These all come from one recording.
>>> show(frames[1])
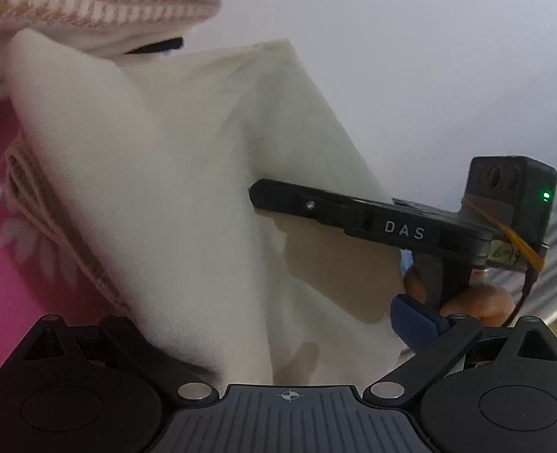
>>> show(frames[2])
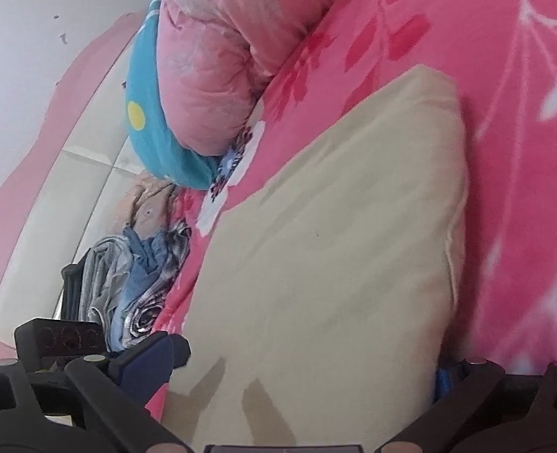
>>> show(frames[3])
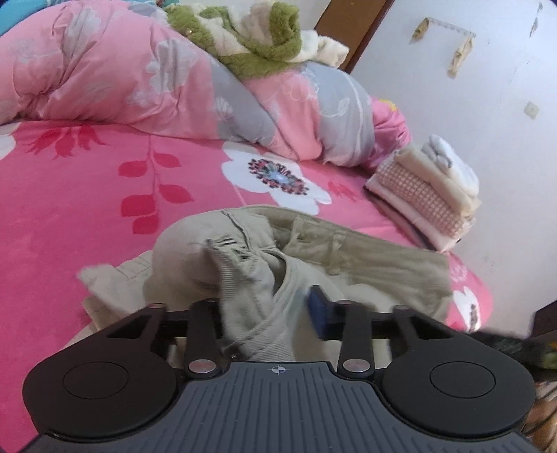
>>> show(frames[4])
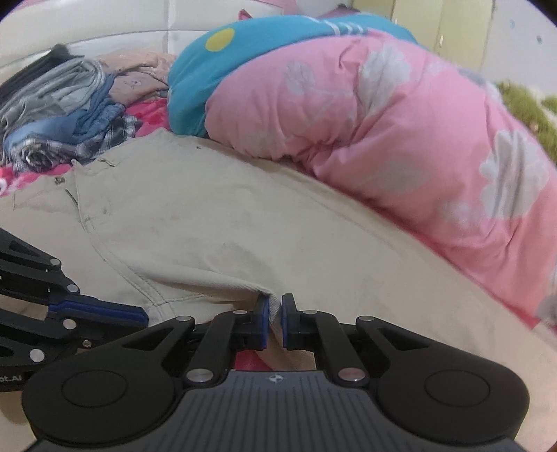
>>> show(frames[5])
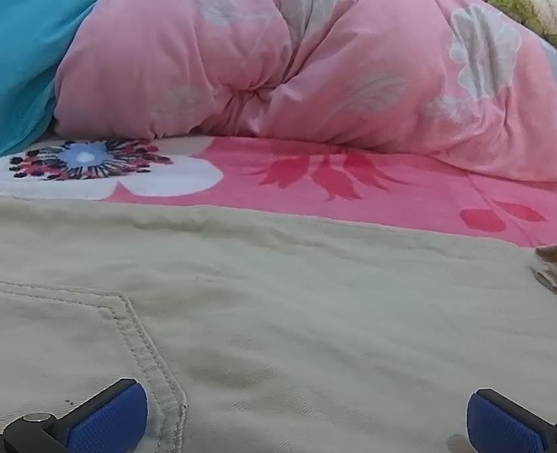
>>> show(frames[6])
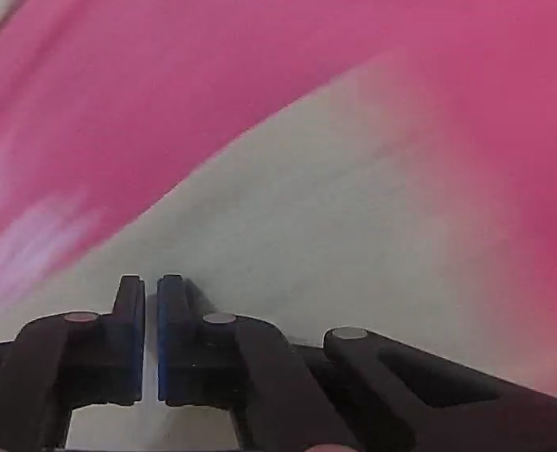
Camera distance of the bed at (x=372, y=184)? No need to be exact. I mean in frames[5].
42 centimeters.
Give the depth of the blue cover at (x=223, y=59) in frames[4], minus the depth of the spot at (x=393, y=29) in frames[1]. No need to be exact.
-48 centimeters.
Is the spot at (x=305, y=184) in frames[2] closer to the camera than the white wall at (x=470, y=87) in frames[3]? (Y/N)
Y.
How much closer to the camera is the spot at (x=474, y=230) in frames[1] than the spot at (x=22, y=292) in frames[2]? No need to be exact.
83 centimeters.
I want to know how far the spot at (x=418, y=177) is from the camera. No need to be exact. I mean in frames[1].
102 centimeters.
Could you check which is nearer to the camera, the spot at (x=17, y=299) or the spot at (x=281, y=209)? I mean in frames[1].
The spot at (x=17, y=299).
